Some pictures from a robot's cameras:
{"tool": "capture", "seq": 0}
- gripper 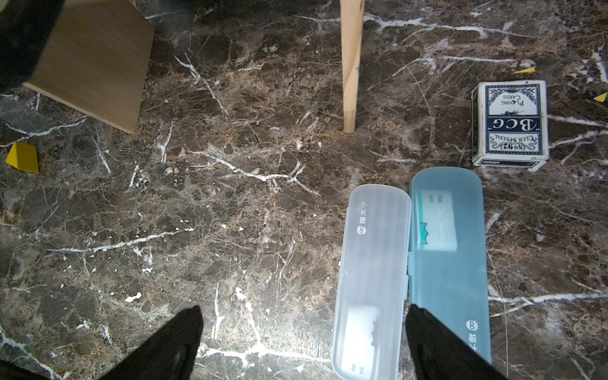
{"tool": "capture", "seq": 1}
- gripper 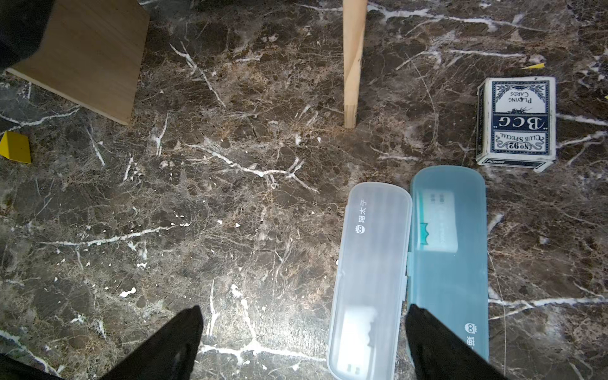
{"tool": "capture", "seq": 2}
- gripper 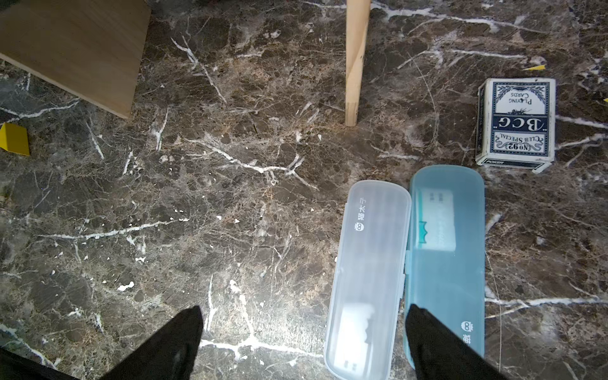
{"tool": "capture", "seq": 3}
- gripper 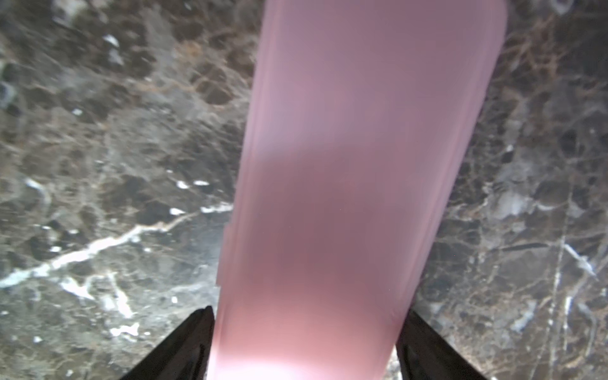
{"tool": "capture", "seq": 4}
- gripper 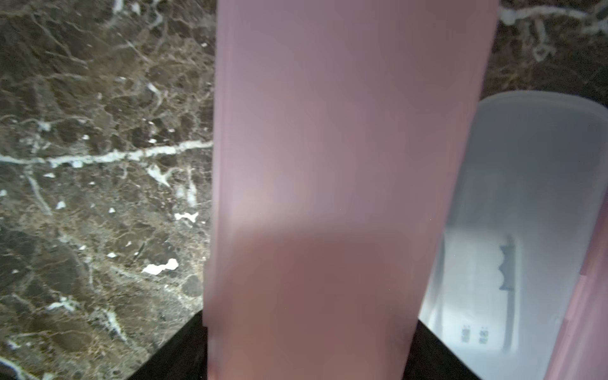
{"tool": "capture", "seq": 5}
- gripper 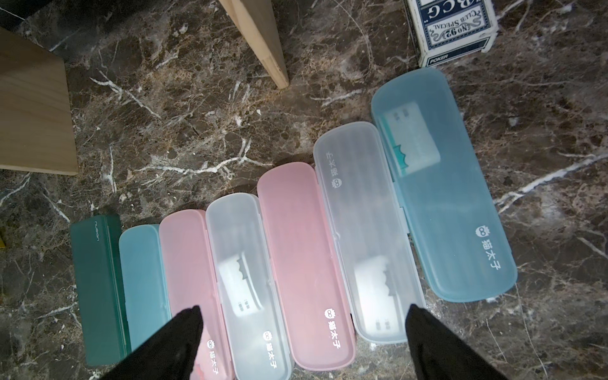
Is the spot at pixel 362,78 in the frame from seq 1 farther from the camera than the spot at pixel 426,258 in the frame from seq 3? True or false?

true

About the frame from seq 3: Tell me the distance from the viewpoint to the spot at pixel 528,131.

8cm

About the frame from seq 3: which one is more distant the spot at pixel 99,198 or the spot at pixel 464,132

the spot at pixel 99,198

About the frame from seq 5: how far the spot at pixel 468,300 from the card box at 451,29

25cm

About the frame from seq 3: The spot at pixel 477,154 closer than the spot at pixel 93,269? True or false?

true

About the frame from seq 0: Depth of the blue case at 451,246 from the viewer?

24cm

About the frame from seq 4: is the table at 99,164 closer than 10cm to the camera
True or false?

false

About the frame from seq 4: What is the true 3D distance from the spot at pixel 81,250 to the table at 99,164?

7cm

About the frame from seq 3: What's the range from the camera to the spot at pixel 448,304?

10cm

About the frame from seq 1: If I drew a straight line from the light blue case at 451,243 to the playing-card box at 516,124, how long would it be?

14cm

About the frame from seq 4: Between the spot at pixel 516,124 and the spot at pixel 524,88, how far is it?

2cm

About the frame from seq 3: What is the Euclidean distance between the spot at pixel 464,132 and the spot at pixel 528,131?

2cm

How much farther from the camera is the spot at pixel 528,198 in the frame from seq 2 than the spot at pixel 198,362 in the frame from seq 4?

17cm

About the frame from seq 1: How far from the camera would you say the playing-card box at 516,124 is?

24cm

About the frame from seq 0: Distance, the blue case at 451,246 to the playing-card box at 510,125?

15cm

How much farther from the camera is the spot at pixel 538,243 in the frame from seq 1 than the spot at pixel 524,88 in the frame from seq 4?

11cm

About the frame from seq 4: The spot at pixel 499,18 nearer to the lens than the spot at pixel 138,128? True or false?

true

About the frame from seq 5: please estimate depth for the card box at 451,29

21cm

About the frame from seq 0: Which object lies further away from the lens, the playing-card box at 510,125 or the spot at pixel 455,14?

the spot at pixel 455,14

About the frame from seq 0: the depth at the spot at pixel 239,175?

33cm

